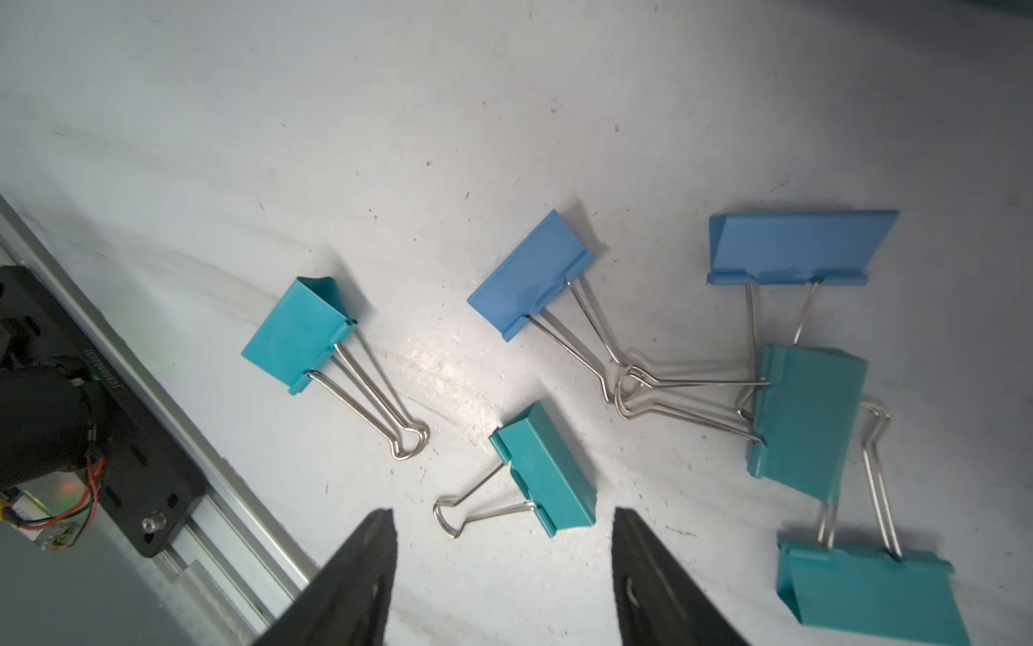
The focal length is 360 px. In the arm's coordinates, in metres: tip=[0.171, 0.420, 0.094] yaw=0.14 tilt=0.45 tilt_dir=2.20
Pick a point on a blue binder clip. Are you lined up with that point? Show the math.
Blue binder clip: pixel (554, 485)
Where the gripper would land: (537, 440)
Offset right in the image ≈ 0.007 m
Offset up in the image ≈ -0.019 m
Image right, in the arm's axes = (cos(yaw), sin(yaw)) = (cos(0.14), sin(0.14)) = (0.990, 0.140)
Image up, in the arm's axes = (-sin(yaw), cos(yaw)) = (-0.140, 0.990)
Move = offset right * image right + offset up * image up = 0.007 * (0.990, 0.140) + (-0.019) * (-0.140, 0.990) = (0.010, -0.018) m
Goal = tip + move = (0.171, 0.420) + (0.010, -0.018) = (0.181, 0.402) m
Distance to move = sqrt(0.010^2 + (-0.018)^2) = 0.021 m
Lined up (within 0.02 m)? 0.021 >= 0.02, so no
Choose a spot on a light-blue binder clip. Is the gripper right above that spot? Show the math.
Light-blue binder clip: pixel (306, 328)
Where the gripper would land: (537, 440)
Offset right in the image ≈ -0.112 m
Offset up in the image ≈ 0.042 m
Image right, in the arm's axes = (cos(yaw), sin(yaw)) = (cos(0.14), sin(0.14)) = (0.990, 0.140)
Image up, in the arm's axes = (-sin(yaw), cos(yaw)) = (-0.140, 0.990)
Move = offset right * image right + offset up * image up = -0.112 * (0.990, 0.140) + 0.042 * (-0.140, 0.990) = (-0.117, 0.026) m
Goal = tip + move = (0.171, 0.420) + (-0.117, 0.026) = (0.054, 0.446) m
Distance to move = sqrt((-0.117)^2 + 0.026^2) = 0.120 m
Lined up (within 0.02 m)? 0.120 >= 0.02, so no
